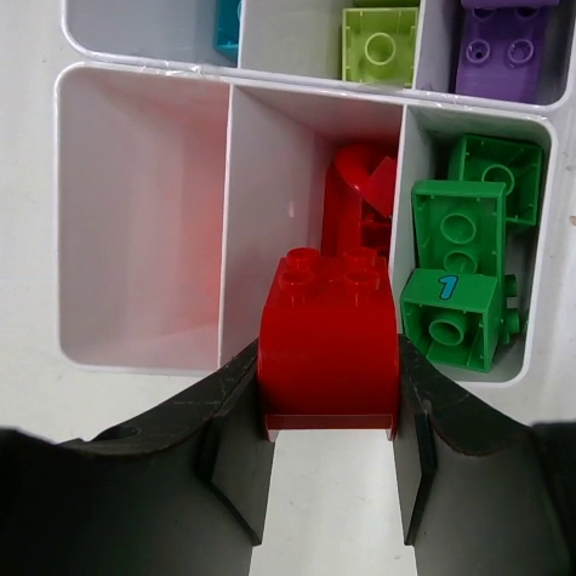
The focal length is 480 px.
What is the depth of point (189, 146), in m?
0.195
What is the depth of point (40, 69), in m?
0.317
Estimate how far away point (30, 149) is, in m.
0.327
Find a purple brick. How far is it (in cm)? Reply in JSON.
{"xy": [502, 39], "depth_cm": 18.2}
